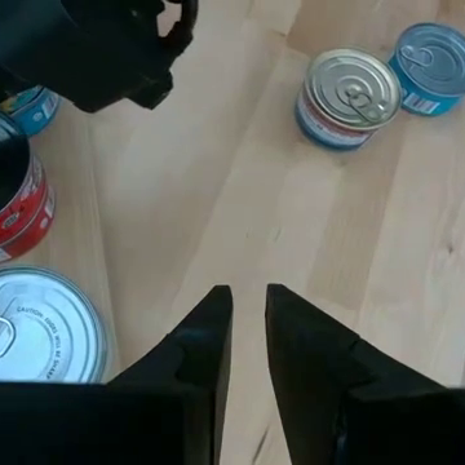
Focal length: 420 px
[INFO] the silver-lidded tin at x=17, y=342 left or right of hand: left
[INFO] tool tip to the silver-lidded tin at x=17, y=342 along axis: 3 inches
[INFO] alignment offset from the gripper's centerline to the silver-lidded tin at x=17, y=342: left: 4 inches, down: 3 inches
